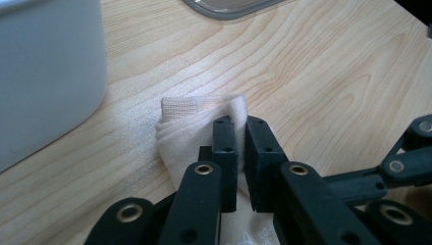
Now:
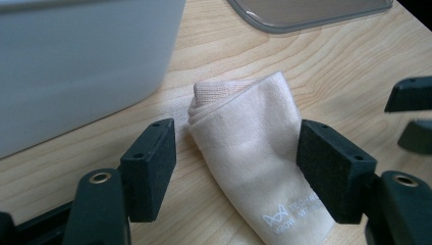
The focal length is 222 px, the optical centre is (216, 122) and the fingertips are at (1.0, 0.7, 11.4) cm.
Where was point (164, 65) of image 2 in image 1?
[100, 79]
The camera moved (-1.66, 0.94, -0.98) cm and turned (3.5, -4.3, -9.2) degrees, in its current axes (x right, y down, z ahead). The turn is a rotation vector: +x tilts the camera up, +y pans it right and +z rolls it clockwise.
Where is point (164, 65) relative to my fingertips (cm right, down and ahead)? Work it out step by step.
In image 1: (100, 79)
Lens distortion: small
Corrected for the turn = (100, 79) rotated by (-3.5, 4.3, 9.2) degrees = (128, 78)
Shift in x = 128 − 164 = -36 px
Pixels from centre = 128 − 216 = -88 px
Depth = (focal length × move right − pixels from centre × move ahead) / shift = (222 × (-1.66) − (-88) × (-0.98)) / (-36) = (-368.52 − 86.24) / (-36) = -454.76 / (-36) = 12.6 cm
Right of the camera = (x − centre x) × depth / focal length = (164 − 216) × 12.6 / 222 = -3.0 cm
Down from the camera = (y − centre y) × depth / focal length = (65 − 122) × 12.6 / 222 = -3.2 cm
From the fingertips = (right, down, depth) − fingertips = (-3.0, -3.2, 12.6) − (1.0, 0.7, 11.4) = (-4.0, -3.9, 1.2) cm
Between the fingers? no
